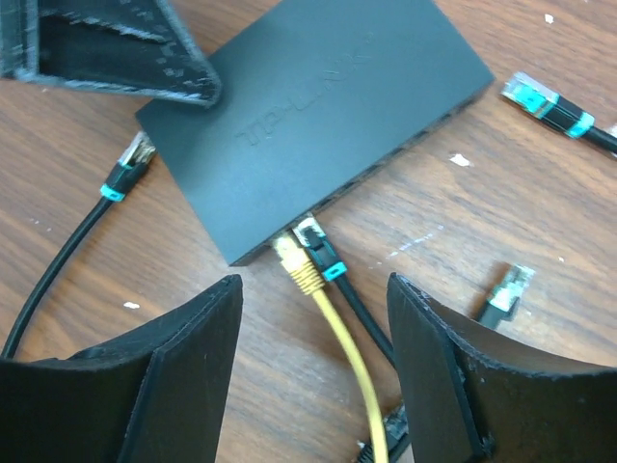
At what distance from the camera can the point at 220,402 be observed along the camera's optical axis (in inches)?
4.68

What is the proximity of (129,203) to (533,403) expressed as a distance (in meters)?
0.23

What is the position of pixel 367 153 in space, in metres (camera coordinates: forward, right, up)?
(0.185, 0.025, 0.041)

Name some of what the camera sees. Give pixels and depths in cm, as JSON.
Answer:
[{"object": "black plug", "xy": [313, 236], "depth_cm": 19.2}, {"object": "yellow plug", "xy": [289, 256], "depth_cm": 19.5}, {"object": "flat dark box", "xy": [318, 106], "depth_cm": 18.9}]

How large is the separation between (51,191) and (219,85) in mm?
138

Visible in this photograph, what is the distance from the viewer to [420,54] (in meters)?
0.18

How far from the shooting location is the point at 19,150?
241 millimetres

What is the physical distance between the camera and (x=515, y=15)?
205mm

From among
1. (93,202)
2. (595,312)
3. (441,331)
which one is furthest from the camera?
(93,202)

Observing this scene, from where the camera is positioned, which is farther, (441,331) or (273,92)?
(273,92)

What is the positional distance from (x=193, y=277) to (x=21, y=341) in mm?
119

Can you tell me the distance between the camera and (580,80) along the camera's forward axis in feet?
0.65

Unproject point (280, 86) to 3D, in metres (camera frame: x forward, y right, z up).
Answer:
(0.193, -0.018, 0.077)

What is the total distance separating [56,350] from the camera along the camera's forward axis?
22.8 centimetres

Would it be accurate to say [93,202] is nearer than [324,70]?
No

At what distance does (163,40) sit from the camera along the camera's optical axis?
159mm

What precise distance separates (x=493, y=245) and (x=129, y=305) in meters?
0.21

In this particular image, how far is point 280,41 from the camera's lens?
19.5 centimetres
